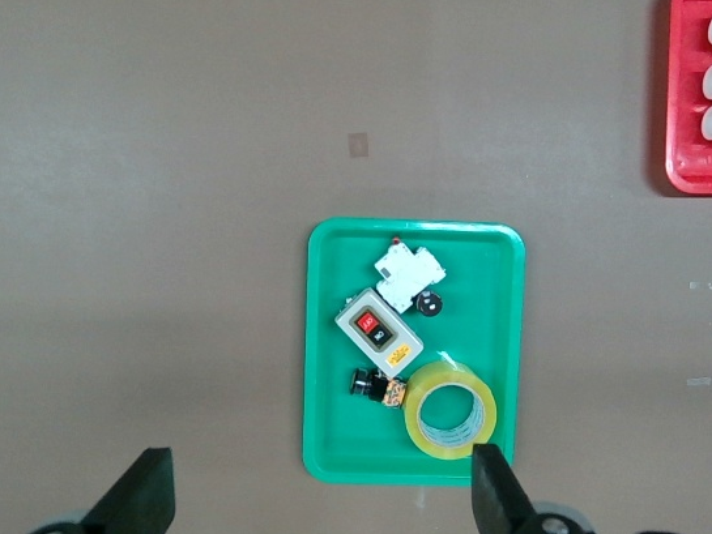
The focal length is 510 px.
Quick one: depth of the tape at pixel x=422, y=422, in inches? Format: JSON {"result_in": 25.5}
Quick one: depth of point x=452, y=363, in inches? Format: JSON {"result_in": 25.2}
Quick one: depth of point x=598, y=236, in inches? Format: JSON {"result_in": 25.1}
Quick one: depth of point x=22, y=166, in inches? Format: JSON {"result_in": 24.6}
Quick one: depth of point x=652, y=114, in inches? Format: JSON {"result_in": 24.6}
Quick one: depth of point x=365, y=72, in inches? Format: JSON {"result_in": 24.3}
